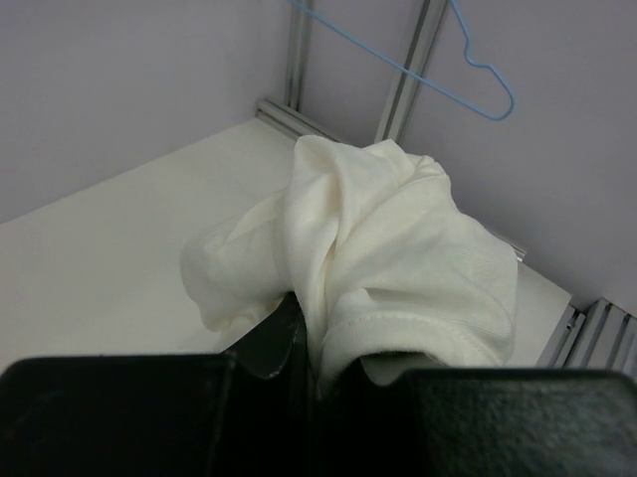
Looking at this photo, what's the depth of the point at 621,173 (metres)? The depth is 0.533 metres.
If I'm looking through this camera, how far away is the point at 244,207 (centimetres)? About 67.4 centimetres.
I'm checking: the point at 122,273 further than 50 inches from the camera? no
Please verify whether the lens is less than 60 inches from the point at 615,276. yes
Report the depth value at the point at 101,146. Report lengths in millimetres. It's 627 millimetres away.
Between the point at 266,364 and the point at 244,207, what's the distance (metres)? They're about 0.621 metres apart.
